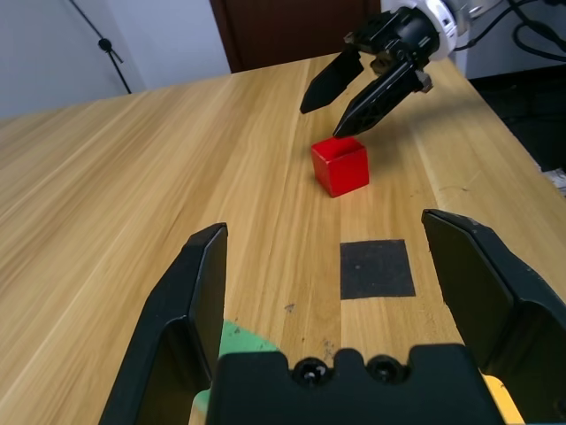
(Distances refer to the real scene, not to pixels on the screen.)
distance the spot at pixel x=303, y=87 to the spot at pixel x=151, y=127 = 0.264 metres
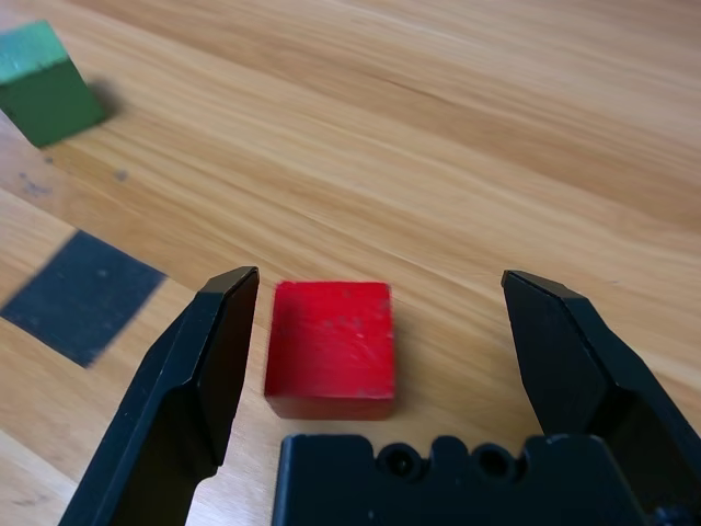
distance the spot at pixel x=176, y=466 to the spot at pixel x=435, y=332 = 0.121 metres
